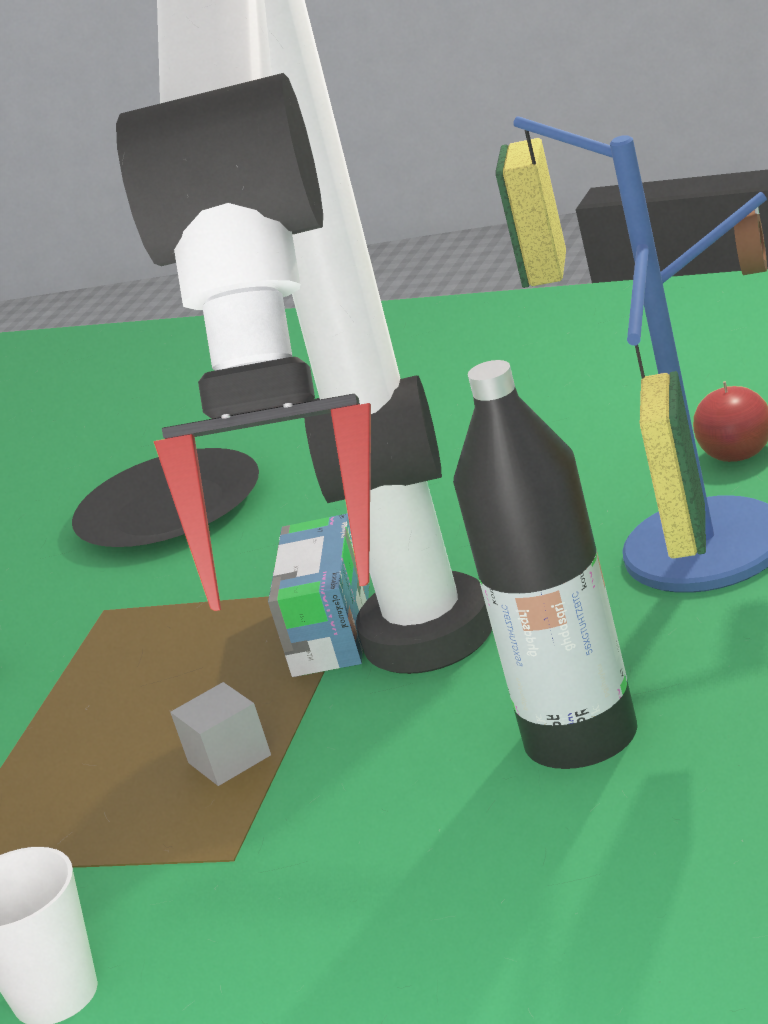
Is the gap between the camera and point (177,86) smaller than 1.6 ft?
no
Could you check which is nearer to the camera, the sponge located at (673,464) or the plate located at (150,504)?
the sponge
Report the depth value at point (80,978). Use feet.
4.8 ft
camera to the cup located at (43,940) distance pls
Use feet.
4.7 ft
